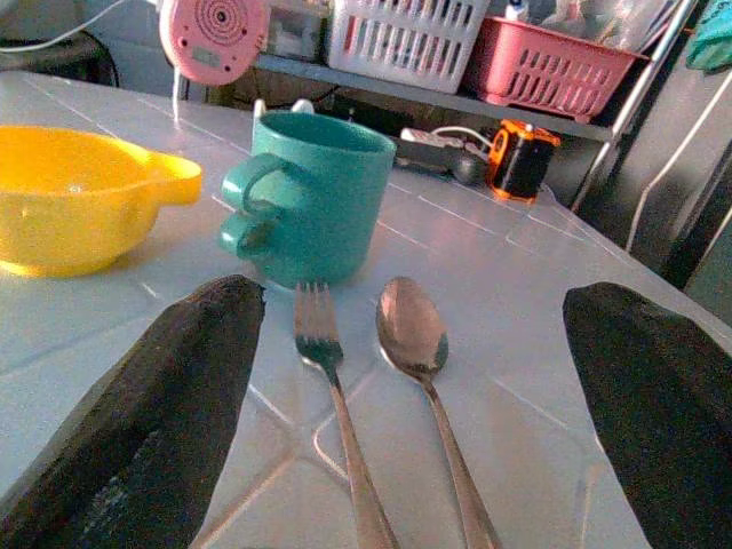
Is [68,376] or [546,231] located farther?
[546,231]

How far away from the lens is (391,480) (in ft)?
0.585

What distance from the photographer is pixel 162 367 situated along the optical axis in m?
0.063

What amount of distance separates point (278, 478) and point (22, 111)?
50.8 cm

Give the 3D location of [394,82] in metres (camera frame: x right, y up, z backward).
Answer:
(0.043, 0.284, -0.717)

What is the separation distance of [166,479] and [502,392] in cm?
21.0

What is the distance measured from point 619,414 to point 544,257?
380 mm

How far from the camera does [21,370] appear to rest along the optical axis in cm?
18.6

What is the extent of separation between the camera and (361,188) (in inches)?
9.56

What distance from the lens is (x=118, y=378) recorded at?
6.1 centimetres

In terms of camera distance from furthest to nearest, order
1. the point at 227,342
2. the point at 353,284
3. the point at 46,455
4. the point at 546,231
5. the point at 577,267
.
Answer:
1. the point at 546,231
2. the point at 577,267
3. the point at 353,284
4. the point at 227,342
5. the point at 46,455

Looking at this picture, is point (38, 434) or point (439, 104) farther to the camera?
point (439, 104)

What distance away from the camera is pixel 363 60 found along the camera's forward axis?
694mm

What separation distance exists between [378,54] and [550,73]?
28.5 centimetres

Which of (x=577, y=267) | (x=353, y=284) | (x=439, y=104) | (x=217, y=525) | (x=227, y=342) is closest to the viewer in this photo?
(x=227, y=342)

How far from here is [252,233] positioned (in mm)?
238

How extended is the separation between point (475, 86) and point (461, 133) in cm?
12.3

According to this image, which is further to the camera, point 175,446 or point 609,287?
point 609,287

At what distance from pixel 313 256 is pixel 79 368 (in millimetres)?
122

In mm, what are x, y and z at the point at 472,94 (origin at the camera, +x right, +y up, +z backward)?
(182, 294, -789)

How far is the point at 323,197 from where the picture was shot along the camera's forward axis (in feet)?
0.783

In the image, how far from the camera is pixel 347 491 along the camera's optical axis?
0.170 m

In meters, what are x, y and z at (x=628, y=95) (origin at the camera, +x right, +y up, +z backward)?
(0.450, 0.293, -0.792)
